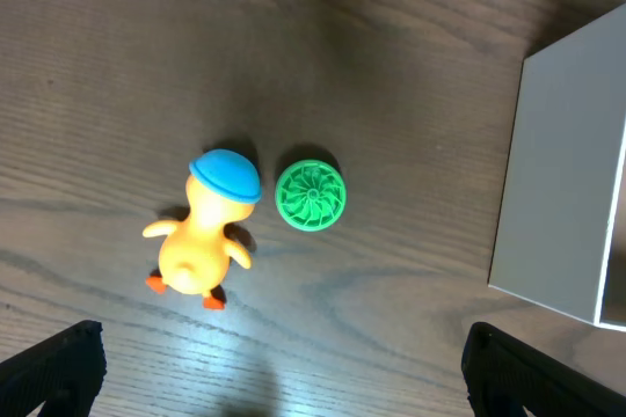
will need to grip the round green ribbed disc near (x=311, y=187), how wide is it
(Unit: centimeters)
5.0 cm

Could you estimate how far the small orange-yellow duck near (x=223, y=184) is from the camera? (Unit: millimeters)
248 mm

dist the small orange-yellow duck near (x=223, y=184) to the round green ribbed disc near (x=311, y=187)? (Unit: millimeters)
64 mm

